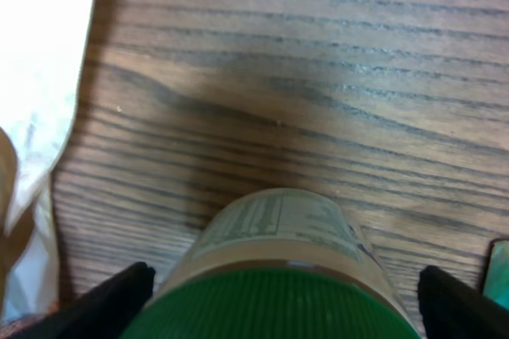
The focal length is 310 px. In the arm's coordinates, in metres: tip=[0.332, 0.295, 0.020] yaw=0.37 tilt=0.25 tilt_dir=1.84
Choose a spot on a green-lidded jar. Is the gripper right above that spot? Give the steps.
Green-lidded jar: pixel (279, 277)
Spot straight below the gripper: (292, 246)
Offset right in the image ≈ -0.004 m
Offset up in the image ≈ 0.019 m, ignoring height (the point only appears below the landing spot because of the viewpoint)
Image right, in the arm's axes = (cos(yaw), sin(yaw)) = (cos(0.37), sin(0.37)) = (0.932, 0.362)
Image up, in the arm's axes = (-sin(yaw), cos(yaw)) = (-0.362, 0.932)
Move = offset right × image right + offset up × image up = -0.004 × (0.932, 0.362) + 0.019 × (-0.362, 0.932) = (-0.011, 0.016) m
New position = tip + move = (0.332, 0.295) + (-0.011, 0.016) = (0.321, 0.311) m
Length of the move = √((-0.011)² + 0.016²) = 0.019 m
Lined up (within 0.02 m)? 0.019 < 0.02, so yes
